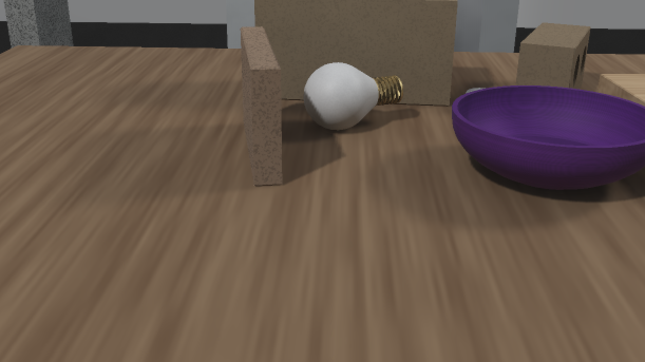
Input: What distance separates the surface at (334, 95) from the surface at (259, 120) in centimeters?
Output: 6.4
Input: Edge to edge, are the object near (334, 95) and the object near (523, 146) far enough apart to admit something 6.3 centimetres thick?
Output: no
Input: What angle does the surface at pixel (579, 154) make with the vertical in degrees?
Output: 3
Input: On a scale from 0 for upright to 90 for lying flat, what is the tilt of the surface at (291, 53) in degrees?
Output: 0
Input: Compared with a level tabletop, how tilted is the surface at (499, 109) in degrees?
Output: 67
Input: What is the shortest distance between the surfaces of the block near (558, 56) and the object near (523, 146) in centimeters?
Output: 4.5
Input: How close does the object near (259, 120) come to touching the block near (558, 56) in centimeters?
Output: 13.1
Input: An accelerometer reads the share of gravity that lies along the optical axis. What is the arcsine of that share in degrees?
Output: 23
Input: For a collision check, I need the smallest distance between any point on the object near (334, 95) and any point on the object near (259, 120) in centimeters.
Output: 1.7
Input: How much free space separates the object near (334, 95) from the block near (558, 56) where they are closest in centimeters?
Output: 6.7
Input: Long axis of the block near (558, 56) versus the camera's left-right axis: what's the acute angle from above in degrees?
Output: 64
